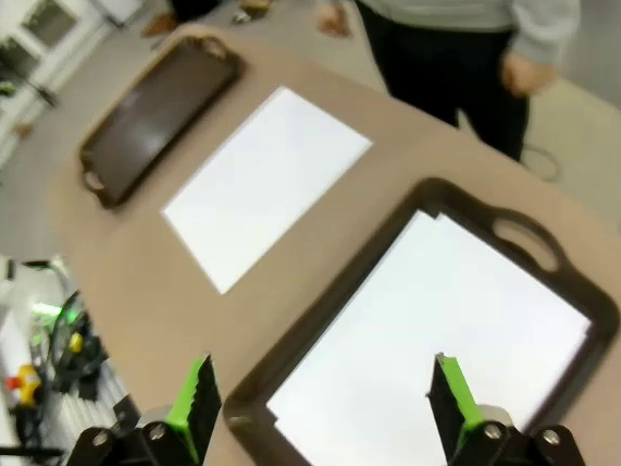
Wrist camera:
**Estimate the real-world distance between pixel (247, 4) and pixel (8, 63). (in centimetres) Write numbers in words.**
two hundred seventy-four centimetres

**Tell me the distance from the viewpoint to pixel (548, 380). (in centimetres) Write numbers in words.**
thirty-three centimetres

**If I'm looking through this camera, how far away is pixel (477, 378)? (in centimetres) Write numbers in words.**
thirty-six centimetres

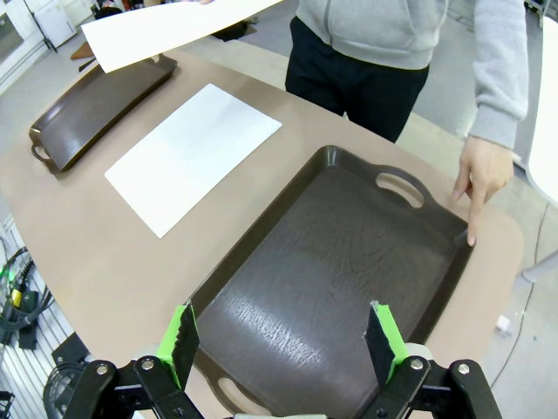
**Estimate the real-world distance between pixel (454, 120) and pixel (200, 44). (in centimetres) Write numbers in words.**
one hundred ninety-seven centimetres

**Tell me the distance from the viewpoint to pixel (411, 22). (in centimetres) Write numbers in words.**
forty-four centimetres

**If I'm looking through this camera, how far away is pixel (414, 355)? (in centimetres) Write numbers in words.**
nine centimetres

